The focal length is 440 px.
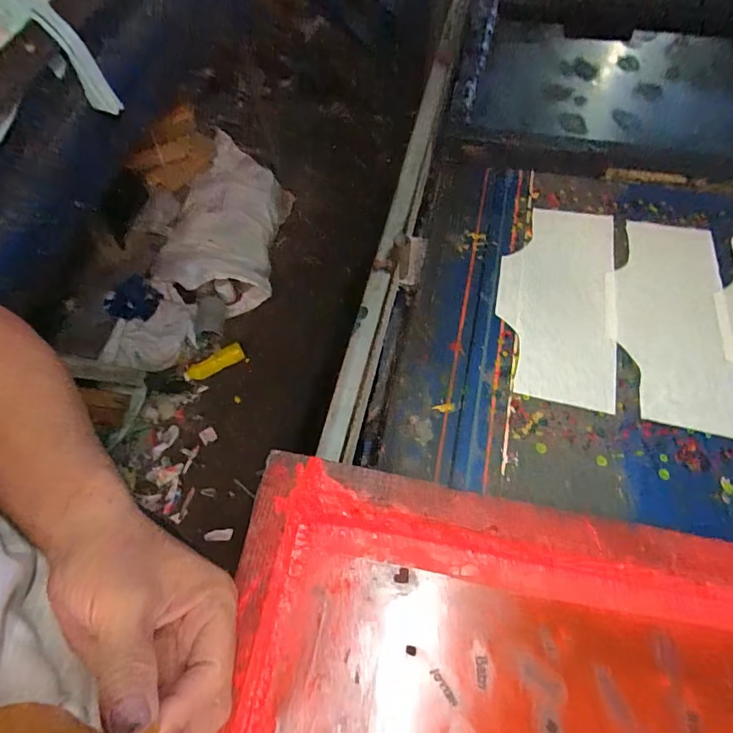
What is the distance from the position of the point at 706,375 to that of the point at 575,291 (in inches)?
6.21

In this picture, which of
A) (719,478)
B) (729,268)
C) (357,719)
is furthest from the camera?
(729,268)

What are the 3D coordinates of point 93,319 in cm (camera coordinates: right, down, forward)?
(-85.7, -14.7, 138.9)

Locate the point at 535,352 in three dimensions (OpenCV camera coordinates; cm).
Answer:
(18.8, -1.6, 49.4)

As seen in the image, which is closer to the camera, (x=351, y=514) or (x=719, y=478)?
(x=351, y=514)

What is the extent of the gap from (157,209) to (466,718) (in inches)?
66.97

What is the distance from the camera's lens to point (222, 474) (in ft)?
4.53

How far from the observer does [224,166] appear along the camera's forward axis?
71.75 inches

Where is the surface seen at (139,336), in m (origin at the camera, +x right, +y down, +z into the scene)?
(-0.732, -0.098, 1.426)

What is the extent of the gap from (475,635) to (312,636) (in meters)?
0.12

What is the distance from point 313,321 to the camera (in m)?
1.73

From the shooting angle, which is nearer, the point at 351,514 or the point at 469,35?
the point at 351,514

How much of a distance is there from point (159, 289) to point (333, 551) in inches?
55.84

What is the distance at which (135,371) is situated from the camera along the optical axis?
4.249ft

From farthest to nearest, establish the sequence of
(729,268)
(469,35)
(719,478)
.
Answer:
(469,35)
(729,268)
(719,478)

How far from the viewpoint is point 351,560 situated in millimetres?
358

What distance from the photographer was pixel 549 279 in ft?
1.76

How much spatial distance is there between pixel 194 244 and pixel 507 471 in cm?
150.9

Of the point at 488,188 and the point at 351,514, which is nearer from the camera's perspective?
the point at 351,514

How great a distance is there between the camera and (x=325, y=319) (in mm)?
1740

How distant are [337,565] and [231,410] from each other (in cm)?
121.4

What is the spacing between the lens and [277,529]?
33.0 cm

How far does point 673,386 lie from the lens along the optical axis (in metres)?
0.46
